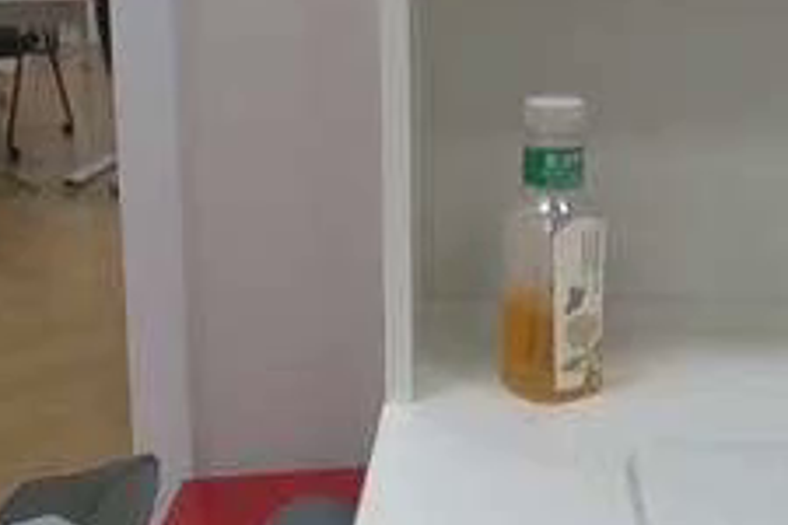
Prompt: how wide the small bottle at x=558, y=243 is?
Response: About 6.5 centimetres.

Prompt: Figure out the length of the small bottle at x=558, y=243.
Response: About 20.3 centimetres.

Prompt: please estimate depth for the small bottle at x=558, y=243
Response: About 89.7 centimetres.

